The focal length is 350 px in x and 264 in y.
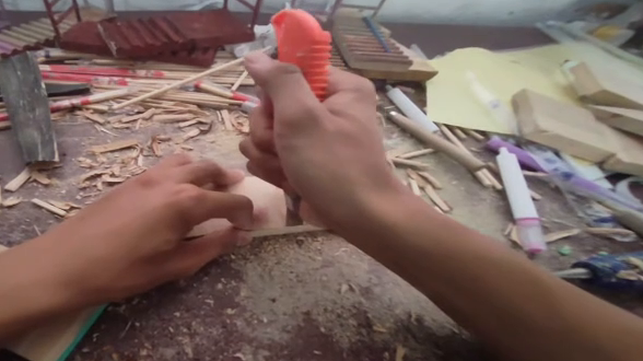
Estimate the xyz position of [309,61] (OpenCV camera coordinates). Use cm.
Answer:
(-0.7, -7.7, 18.4)

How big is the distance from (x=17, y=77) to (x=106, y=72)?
0.293ft

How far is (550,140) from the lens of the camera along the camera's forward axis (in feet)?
1.32

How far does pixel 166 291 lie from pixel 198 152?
0.512ft

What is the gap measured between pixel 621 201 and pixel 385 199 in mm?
289

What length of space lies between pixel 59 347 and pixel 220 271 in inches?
4.14

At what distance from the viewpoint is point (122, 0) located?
0.45m

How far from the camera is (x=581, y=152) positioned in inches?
16.31

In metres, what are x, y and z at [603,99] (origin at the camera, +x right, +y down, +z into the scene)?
(0.278, -0.111, 0.498)

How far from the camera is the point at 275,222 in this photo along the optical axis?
0.805ft

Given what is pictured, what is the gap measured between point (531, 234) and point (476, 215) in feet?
0.12

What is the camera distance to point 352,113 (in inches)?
7.21

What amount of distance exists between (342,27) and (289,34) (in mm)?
324

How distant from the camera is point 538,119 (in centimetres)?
41.1

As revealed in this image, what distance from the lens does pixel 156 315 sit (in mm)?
185

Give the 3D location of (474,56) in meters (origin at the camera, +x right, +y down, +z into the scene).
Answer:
(0.169, -0.195, 0.517)

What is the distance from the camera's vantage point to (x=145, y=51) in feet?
1.09

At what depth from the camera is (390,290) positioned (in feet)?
0.83
